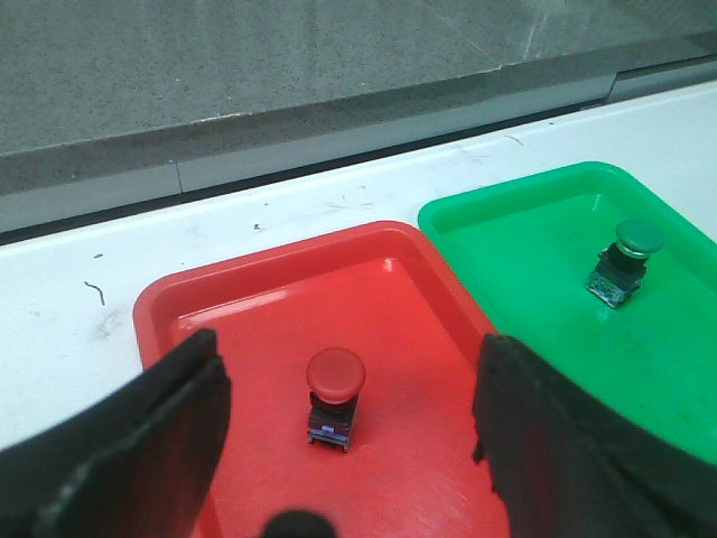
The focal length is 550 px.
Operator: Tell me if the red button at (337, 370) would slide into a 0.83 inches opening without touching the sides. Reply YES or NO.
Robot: NO
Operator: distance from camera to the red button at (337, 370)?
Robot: Estimated at 0.351 meters.
